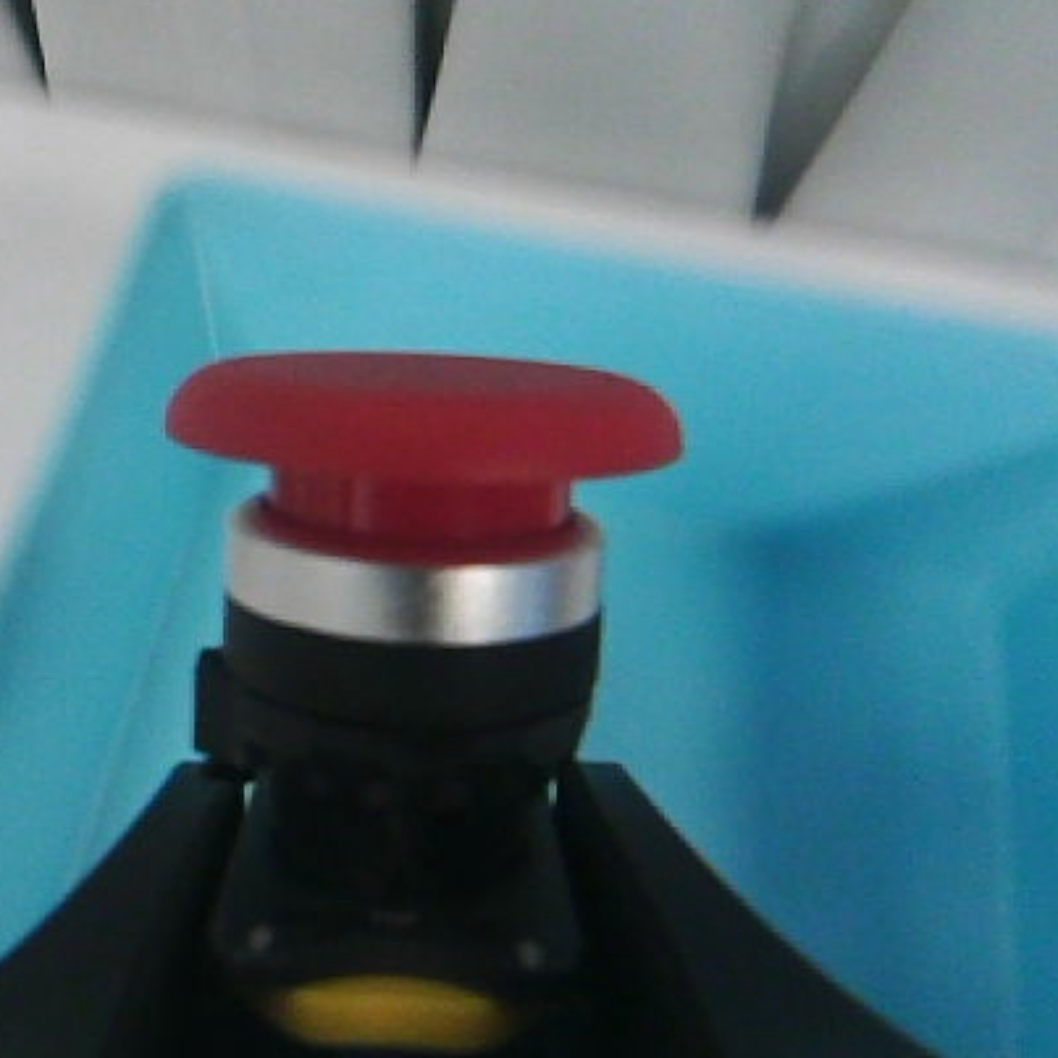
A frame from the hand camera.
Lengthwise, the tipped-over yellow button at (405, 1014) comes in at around 16 mm.
